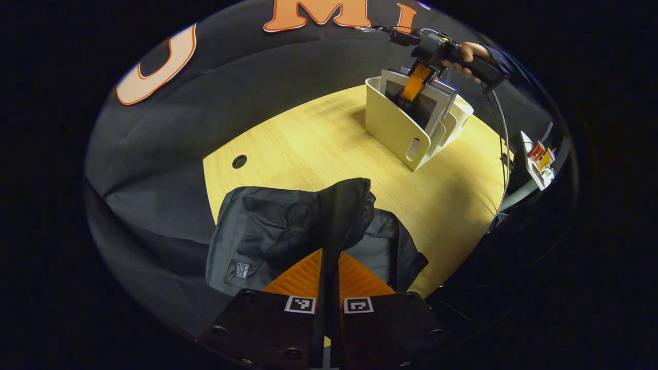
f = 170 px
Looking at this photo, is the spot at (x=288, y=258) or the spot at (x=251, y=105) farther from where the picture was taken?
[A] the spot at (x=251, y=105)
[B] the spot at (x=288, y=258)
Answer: [A]
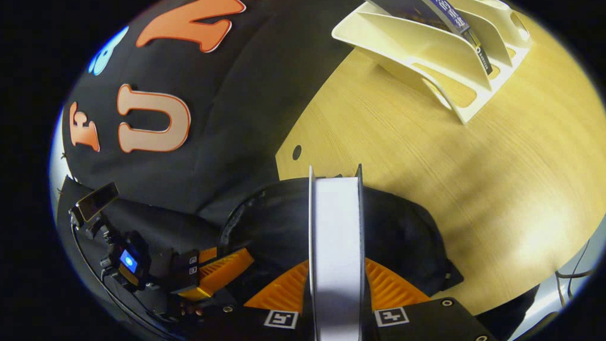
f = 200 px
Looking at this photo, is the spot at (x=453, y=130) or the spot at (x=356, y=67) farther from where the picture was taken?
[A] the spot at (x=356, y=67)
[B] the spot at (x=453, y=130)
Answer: [A]
